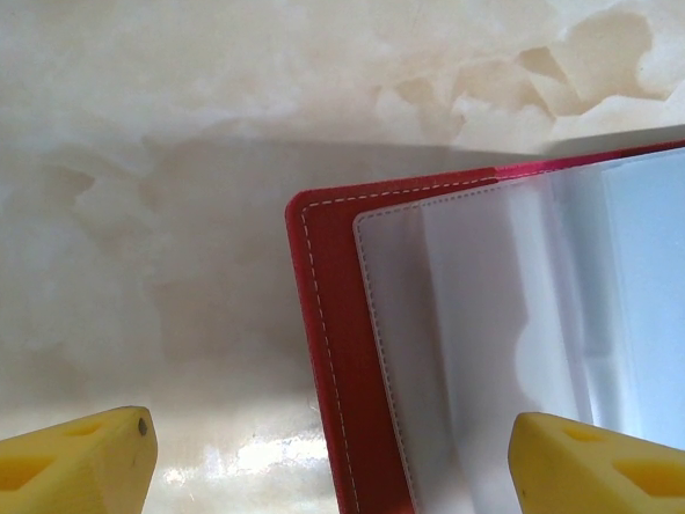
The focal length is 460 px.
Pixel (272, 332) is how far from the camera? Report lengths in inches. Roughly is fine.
Maybe 5 inches.

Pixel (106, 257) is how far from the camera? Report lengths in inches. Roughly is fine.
Maybe 5 inches.

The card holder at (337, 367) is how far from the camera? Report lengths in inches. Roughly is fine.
Maybe 5 inches.

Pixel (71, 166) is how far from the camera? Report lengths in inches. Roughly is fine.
Maybe 5 inches.

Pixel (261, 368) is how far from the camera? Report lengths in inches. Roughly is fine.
Maybe 5 inches.

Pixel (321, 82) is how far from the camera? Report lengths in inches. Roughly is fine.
Maybe 5 inches.

